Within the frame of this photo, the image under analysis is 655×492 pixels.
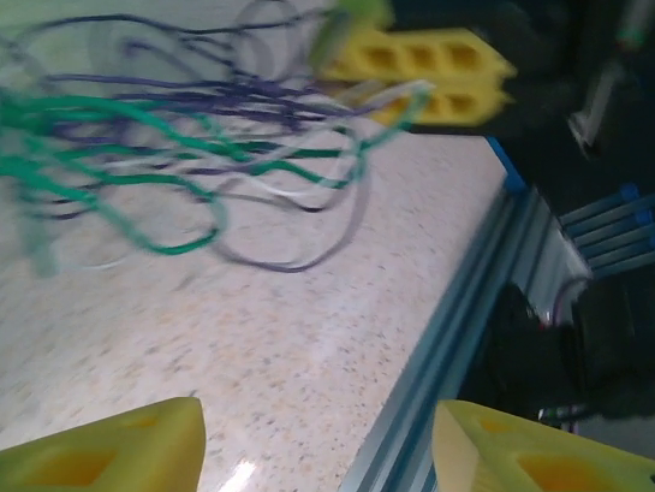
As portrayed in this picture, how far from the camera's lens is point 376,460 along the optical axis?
0.280 metres

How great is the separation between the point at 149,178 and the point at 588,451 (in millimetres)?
232

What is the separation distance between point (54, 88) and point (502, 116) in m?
0.212

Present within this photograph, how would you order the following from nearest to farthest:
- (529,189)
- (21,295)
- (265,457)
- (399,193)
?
(21,295)
(265,457)
(399,193)
(529,189)

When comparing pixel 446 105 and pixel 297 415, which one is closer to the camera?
pixel 446 105

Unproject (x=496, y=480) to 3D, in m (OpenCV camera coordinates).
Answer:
(0.023, 0.032, 0.064)

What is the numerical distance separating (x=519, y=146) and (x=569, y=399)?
1.206ft

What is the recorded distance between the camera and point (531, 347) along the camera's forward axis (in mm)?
363

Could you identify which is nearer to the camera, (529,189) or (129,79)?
(129,79)

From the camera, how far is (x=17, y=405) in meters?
0.173

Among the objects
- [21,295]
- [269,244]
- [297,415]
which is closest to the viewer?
[21,295]

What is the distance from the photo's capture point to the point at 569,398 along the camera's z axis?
338mm

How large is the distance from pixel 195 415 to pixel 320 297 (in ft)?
0.692

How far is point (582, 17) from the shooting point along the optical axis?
4.84 inches

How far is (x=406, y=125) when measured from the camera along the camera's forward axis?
0.166m

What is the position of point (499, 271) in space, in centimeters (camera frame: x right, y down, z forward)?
(17.1, 2.5, 47.2)

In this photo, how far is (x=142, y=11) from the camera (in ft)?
0.940

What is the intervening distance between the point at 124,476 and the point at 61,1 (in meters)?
0.278

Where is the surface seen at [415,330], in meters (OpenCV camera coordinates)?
(0.065, 0.062, 0.349)

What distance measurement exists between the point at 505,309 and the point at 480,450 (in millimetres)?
392

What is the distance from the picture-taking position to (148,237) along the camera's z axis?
0.770ft

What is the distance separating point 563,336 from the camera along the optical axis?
1.157 feet
